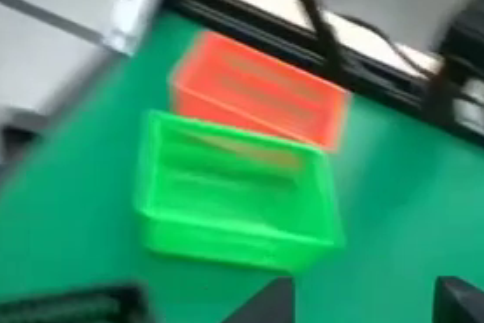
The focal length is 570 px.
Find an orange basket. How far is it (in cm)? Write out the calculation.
Pixel: (242, 91)
Edge pixels: (179, 70), (347, 110)
Apparent size = sqrt((347 - 179)**2 + (110 - 70)**2) = 173 px
Physical size ~ 16.7 cm
Distance = focal length * physical size / apparent size = 570 * 16.7 / 173 = 55.0 cm
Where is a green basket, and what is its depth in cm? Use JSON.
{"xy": [238, 196], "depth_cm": 51.1}
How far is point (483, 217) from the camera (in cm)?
62.5
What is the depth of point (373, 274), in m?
0.51
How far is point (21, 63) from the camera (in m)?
1.82
